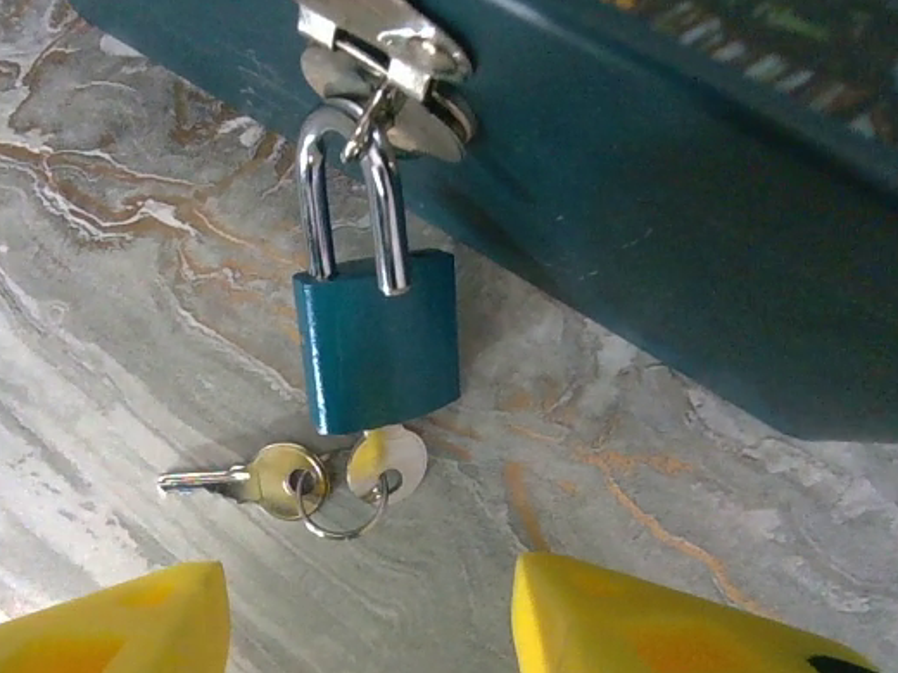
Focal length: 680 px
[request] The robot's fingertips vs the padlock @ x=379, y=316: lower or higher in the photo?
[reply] In the photo, the robot's fingertips appear lower than the padlock @ x=379, y=316.
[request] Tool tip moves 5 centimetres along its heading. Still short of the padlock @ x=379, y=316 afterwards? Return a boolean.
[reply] False
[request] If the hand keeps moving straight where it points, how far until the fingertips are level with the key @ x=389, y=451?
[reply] That'd be 2.7 centimetres.
